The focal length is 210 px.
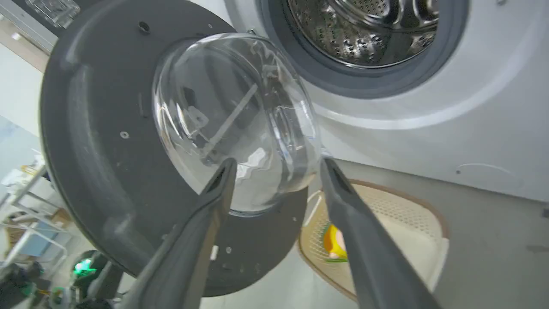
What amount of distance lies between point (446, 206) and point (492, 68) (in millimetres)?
379

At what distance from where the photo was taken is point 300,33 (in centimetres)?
48.5

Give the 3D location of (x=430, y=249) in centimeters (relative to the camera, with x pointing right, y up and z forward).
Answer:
(36.5, -22.6, 47.5)

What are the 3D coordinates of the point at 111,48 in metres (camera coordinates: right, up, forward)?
(-0.164, 0.105, 0.208)

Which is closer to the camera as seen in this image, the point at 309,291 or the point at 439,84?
the point at 439,84

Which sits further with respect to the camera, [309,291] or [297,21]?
[309,291]

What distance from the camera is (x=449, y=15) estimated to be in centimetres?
25.5

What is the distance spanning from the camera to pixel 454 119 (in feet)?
1.16

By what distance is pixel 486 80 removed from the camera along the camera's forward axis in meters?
0.29

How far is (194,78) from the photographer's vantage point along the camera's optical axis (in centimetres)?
25.0

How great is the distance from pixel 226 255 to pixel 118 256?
110 mm

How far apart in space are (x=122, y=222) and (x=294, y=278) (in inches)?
23.52

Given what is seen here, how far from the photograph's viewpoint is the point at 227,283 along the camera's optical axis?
24.7 centimetres

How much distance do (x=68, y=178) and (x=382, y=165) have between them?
68.0 cm

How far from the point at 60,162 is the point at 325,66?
501mm

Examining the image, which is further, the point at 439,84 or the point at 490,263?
the point at 490,263

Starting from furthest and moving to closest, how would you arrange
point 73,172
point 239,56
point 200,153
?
1. point 239,56
2. point 200,153
3. point 73,172

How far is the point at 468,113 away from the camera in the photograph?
0.33 metres

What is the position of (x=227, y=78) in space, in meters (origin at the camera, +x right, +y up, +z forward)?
(-0.059, 0.096, 0.275)

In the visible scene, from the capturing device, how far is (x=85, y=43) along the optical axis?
19.4 centimetres

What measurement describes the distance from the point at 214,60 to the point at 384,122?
394 mm

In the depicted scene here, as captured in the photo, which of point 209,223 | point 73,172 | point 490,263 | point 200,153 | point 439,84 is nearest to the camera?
point 209,223

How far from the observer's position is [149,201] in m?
0.20
